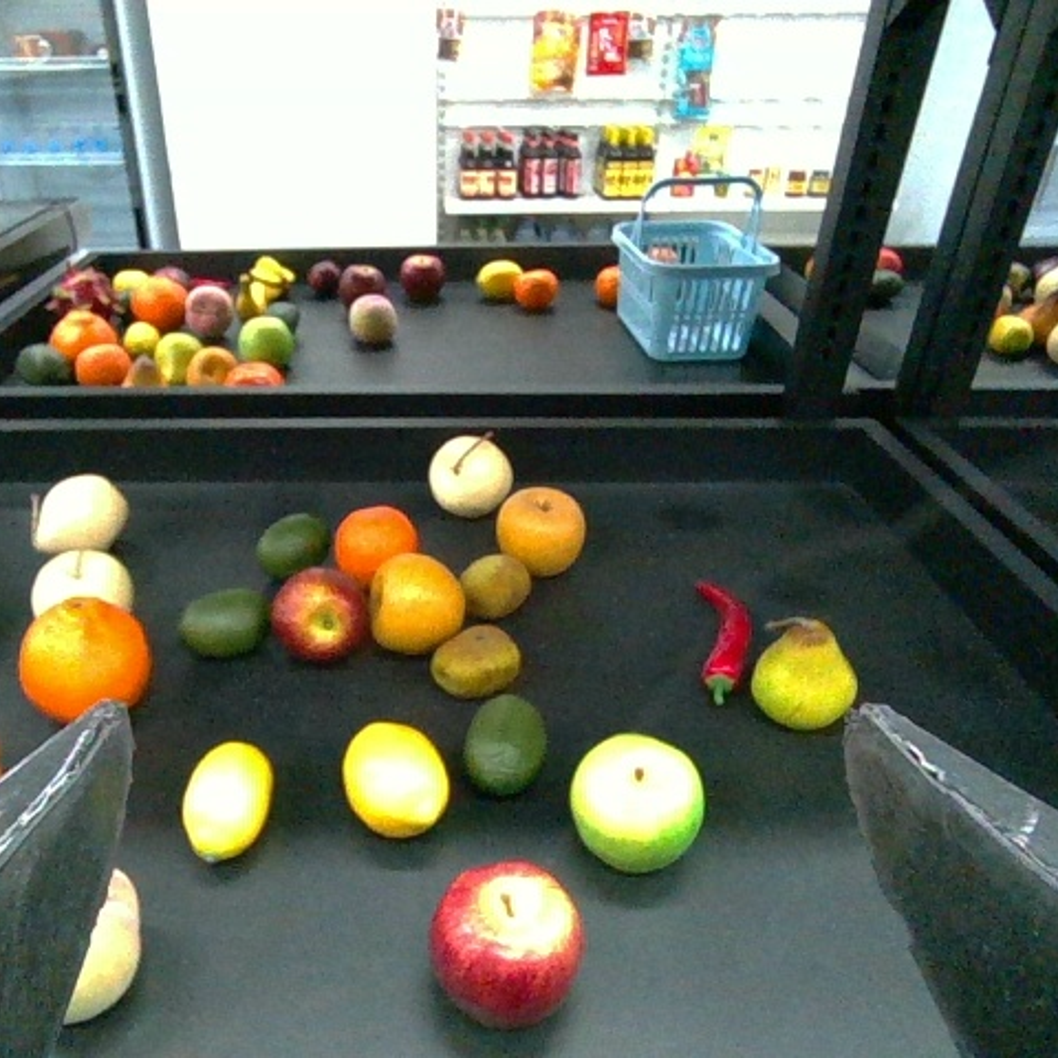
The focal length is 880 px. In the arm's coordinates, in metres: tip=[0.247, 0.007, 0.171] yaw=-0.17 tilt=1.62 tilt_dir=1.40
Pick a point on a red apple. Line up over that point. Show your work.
Red apple: pixel (503, 942)
Where the gripper would land: below the picture
Gap right in the picture ≈ 0.030 m
Gap up in the picture ≈ 0.227 m
Picture right, in the arm's axes = (cos(yaw), sin(yaw)) = (cos(-0.17), sin(-0.17)) = (0.986, -0.169)
Picture up, in the arm's axes = (-sin(yaw), cos(yaw)) = (0.169, 0.986)
Move = gap right × picture right + gap up × picture up = 0.030 × (0.986, -0.169) + 0.227 × (0.169, 0.986) = (0.068, 0.219) m
Target = tip + move = (0.247, 0.007) + (0.068, 0.219) = (0.315, 0.226) m
Distance to move = √(0.068² + 0.219²) = 0.229 m
Lined up before the move (within 0.02 m)? 0.229 ≥ 0.02, so no
